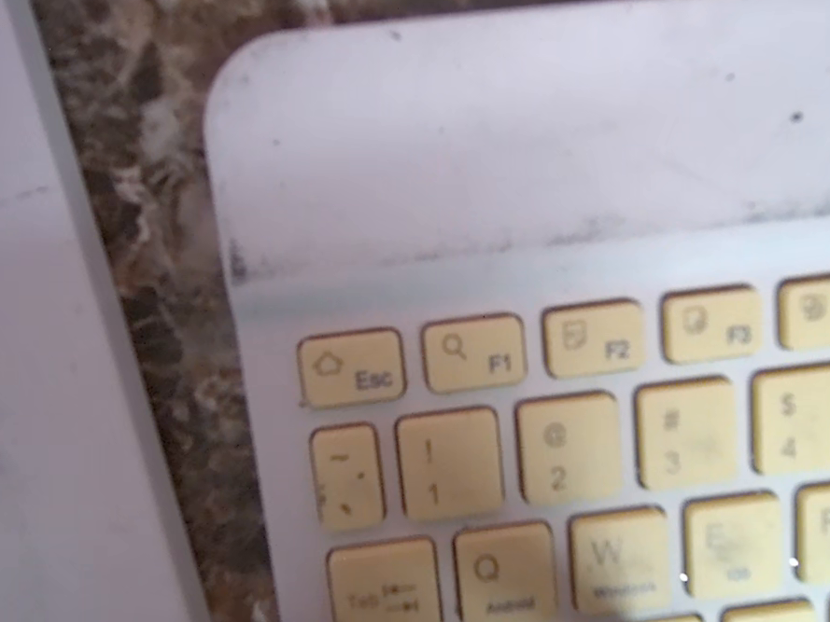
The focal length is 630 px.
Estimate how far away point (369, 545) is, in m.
0.087
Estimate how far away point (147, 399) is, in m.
0.087
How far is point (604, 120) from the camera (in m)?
0.081
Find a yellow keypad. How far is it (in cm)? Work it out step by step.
Location: (712, 322)
Edge pixels: (662, 330), (764, 319)
Apparent size = sqrt((764 - 662)**2 + (330 - 319)**2) = 103 px
Real size ~ 1.4 cm
Depth = focal length * real size / apparent size = 630 * 1.4 / 103 = 8.6 cm
